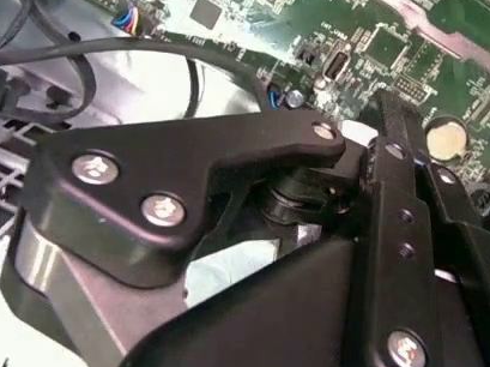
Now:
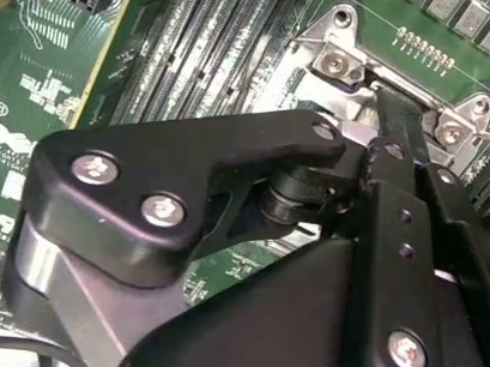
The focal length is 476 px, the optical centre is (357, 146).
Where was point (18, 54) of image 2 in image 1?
out of view
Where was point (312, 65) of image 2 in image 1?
out of view
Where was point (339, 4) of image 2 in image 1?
out of view
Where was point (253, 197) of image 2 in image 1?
on the gripper
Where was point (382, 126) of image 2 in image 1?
moved
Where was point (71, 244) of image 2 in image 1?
on the gripper
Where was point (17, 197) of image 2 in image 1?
out of view
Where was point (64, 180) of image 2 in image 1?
on the gripper
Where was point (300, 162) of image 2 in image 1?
on the gripper
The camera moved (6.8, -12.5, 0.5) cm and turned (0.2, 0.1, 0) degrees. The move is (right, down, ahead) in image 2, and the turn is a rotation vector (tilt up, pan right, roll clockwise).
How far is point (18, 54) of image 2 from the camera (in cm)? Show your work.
Match in image 1: out of view, so can't triangulate
Depth by eye: about 15.3 cm
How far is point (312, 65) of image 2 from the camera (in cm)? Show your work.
Match in image 1: out of view, so can't triangulate
Depth by eye: about 15.5 cm
